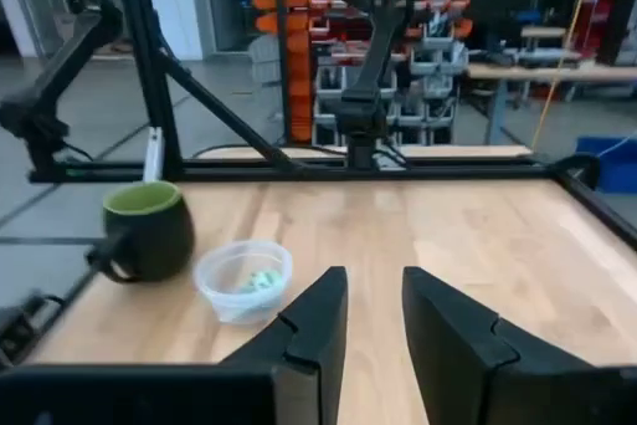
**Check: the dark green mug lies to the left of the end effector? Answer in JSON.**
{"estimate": true}

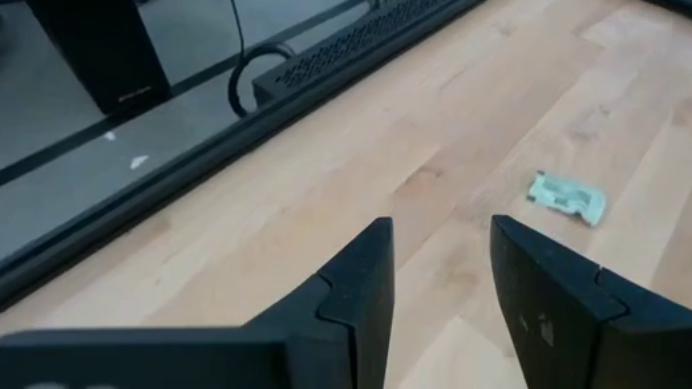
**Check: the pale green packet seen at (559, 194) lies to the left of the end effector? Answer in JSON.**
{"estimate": false}

